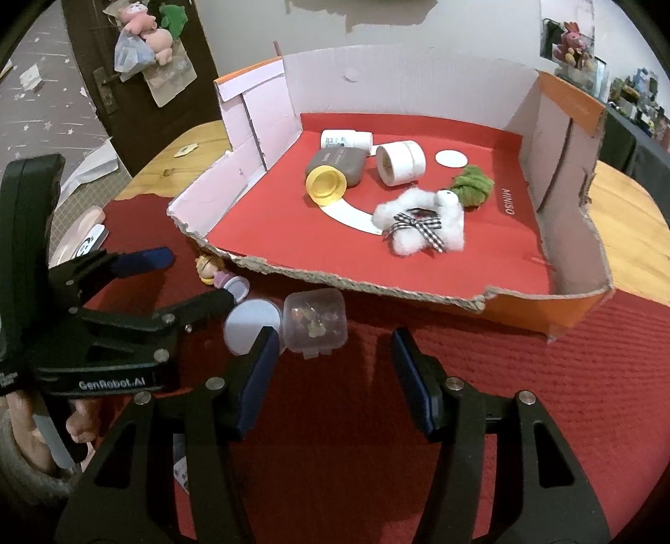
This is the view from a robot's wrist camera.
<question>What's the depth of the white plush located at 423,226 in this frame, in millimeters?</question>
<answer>149mm</answer>
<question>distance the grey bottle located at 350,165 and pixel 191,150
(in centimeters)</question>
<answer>34cm</answer>
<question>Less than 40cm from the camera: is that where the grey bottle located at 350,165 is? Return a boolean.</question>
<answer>true</answer>
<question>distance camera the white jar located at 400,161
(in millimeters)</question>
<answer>180mm</answer>
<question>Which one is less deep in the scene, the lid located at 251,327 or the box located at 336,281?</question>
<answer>the box</answer>
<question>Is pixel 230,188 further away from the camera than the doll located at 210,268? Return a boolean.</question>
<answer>true</answer>
